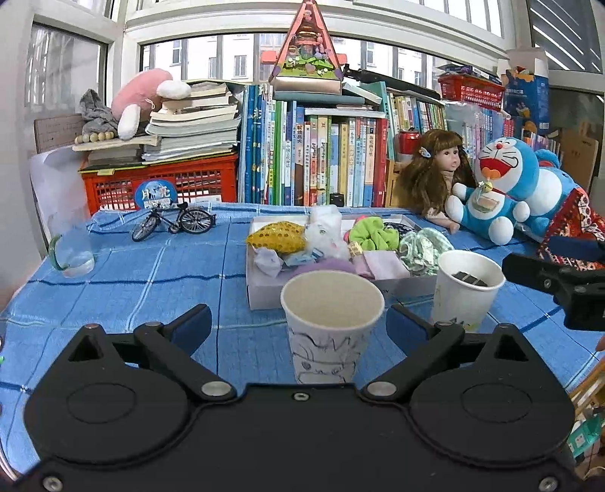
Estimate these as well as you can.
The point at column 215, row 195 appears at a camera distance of 58.3 cm.
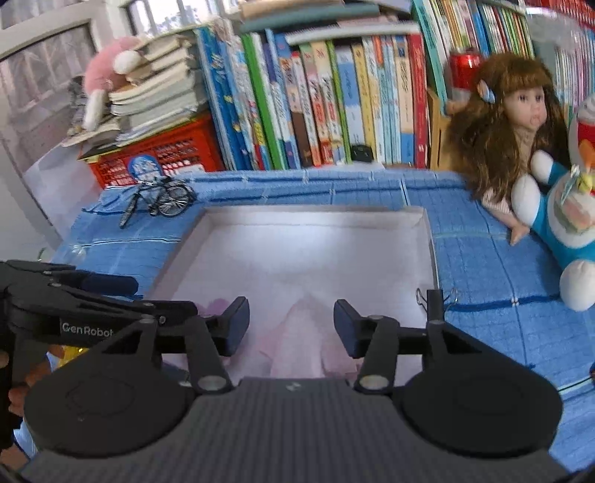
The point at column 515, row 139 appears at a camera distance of 25.3 cm.
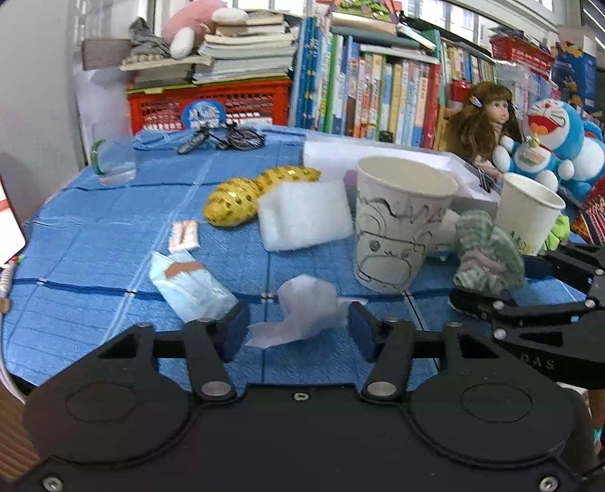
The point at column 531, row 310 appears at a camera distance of 11.1 cm.
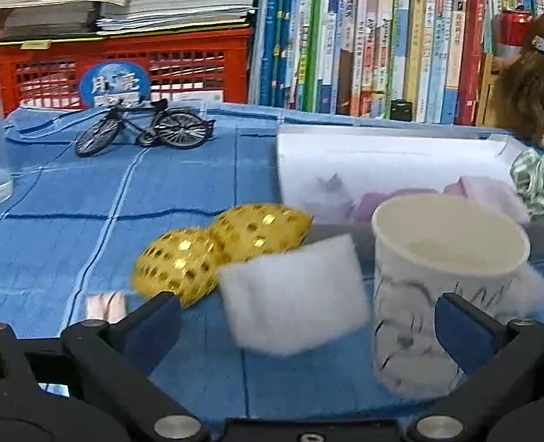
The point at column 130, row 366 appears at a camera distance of 8.0 cm.
